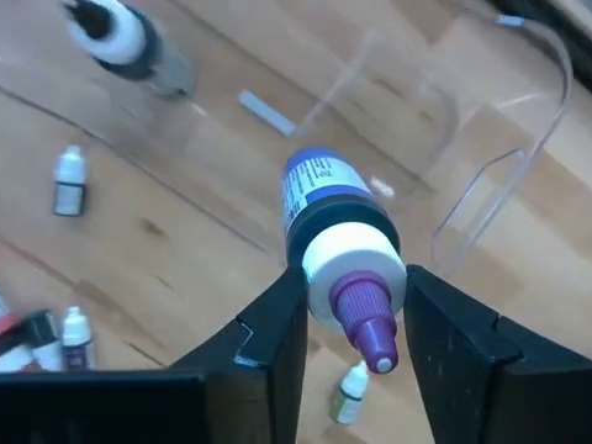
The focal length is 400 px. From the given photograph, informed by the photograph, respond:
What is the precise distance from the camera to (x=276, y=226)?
0.987 ft

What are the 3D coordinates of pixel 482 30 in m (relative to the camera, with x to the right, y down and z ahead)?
(0.136, -0.139, 0.281)

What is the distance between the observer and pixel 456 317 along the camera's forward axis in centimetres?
7.2

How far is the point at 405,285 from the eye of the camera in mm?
102

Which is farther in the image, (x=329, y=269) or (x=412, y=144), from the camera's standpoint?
(x=412, y=144)

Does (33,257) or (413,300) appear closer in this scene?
(413,300)

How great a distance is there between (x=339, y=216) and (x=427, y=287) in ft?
0.117

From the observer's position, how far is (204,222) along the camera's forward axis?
302 mm

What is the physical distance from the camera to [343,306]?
0.096 meters

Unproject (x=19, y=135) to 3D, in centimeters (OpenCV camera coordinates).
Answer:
(-19.6, -6.2, 29.8)

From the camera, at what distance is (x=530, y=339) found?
63 mm

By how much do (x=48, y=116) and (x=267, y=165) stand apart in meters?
0.158

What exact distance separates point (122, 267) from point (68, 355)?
0.071m

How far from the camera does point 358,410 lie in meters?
0.307

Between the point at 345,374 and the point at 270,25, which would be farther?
the point at 345,374

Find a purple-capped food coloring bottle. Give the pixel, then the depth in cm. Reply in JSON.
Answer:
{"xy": [336, 252], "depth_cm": 10.0}

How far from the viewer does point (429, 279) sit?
3.66 inches

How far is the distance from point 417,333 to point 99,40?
7.52 inches
